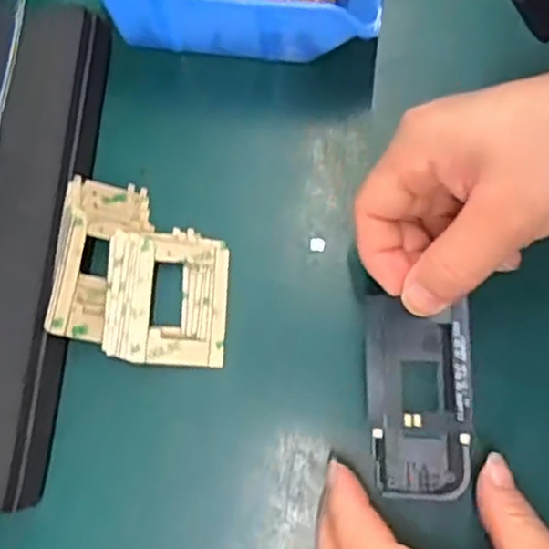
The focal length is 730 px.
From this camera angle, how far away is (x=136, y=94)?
36.9 centimetres

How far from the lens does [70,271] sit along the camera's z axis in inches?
12.26

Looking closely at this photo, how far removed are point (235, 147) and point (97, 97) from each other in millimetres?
87

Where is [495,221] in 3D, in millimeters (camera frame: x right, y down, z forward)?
(76, -19, 251)

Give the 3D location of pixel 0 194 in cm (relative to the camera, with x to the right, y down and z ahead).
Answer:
(-11.8, -3.5, 30.7)

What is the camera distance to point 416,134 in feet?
0.87

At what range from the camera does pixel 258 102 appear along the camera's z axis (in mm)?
374

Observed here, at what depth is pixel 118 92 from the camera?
1.204ft

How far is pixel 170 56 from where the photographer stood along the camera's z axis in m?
0.35

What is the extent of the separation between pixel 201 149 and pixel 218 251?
85 mm

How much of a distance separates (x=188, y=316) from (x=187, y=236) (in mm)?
36

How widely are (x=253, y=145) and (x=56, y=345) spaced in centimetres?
15.2

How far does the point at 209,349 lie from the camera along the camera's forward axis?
0.33 metres

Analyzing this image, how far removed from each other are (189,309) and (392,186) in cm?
11.1

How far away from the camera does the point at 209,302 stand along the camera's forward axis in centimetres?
33.1

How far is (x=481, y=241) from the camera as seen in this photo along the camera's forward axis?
256 millimetres

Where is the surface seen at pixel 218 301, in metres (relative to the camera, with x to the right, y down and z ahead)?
(-0.025, 0.011, 0.330)
